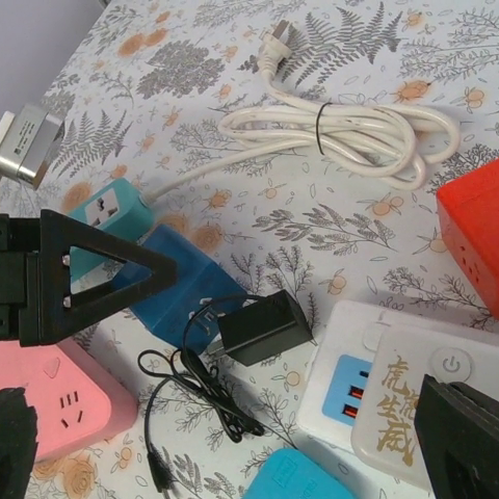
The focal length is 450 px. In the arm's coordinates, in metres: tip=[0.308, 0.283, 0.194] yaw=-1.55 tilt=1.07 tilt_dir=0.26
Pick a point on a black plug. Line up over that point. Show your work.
Black plug: pixel (261, 325)
Going straight down, the gripper lands at: (380, 490)
Offset right in the image ≈ -0.048 m
Offset up in the image ≈ 0.088 m
Image right, in the arm's axes = (cos(yaw), sin(yaw)) = (cos(-1.55), sin(-1.55)) = (0.021, -1.000)
Image up, in the arm's axes = (-sin(yaw), cos(yaw)) = (1.000, 0.021)
Move = offset right * image right + offset up * image up = -0.048 * (0.021, -1.000) + 0.088 * (1.000, 0.021) = (0.087, 0.050) m
Goal = tip + move = (0.308, 0.283) + (0.087, 0.050) = (0.395, 0.333) m
Distance to move = sqrt(0.087^2 + 0.050^2) = 0.100 m
Lined up before the move (within 0.02 m)? 0.100 >= 0.02, so no
